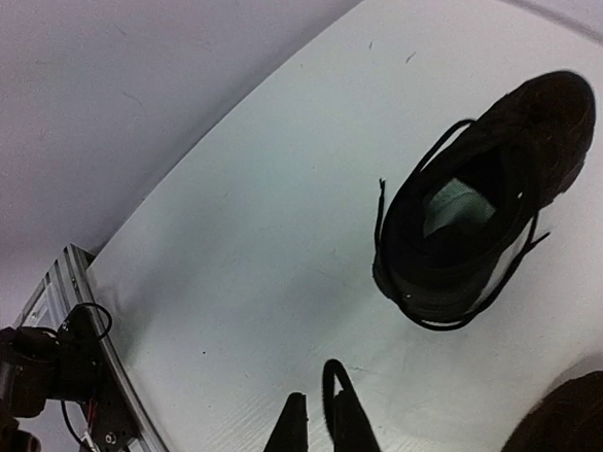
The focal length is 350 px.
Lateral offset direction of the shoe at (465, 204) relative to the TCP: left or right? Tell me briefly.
To center on the shoe at (465, 204), the arm must translate right.
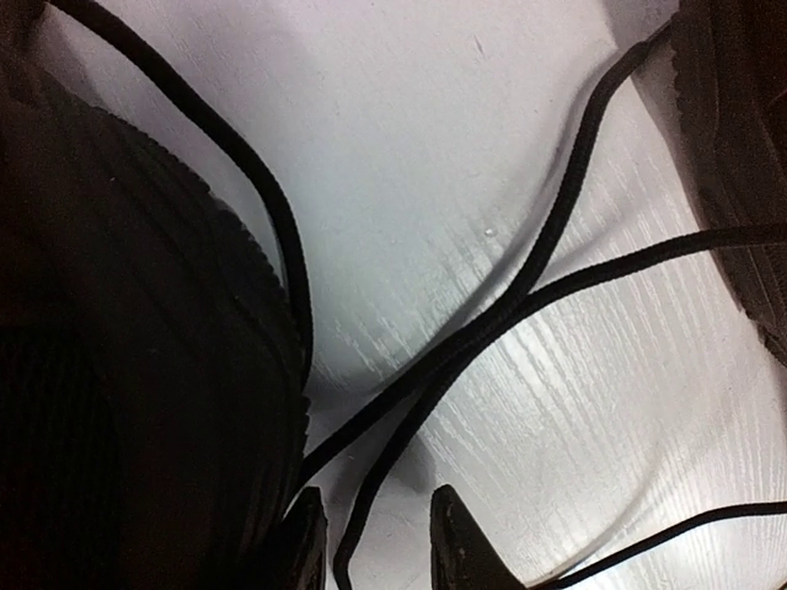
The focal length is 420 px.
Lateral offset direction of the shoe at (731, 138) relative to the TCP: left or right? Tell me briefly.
To center on the shoe at (731, 138), the arm must translate right.
